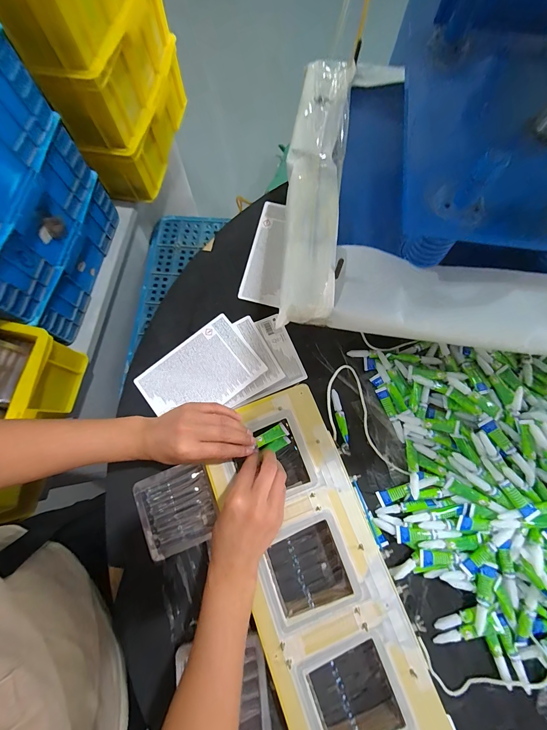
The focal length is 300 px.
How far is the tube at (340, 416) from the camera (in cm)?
44.0
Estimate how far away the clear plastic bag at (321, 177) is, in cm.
39.5
